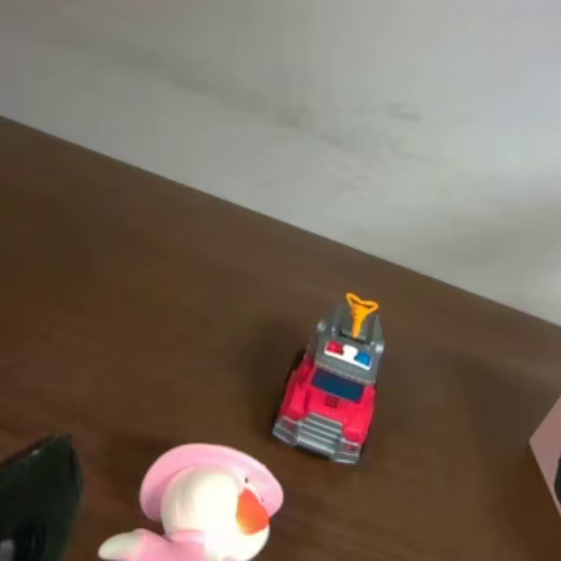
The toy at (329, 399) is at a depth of 12.3 in.
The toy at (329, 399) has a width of 2.0 in.
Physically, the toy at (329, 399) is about 4.2 in in length.
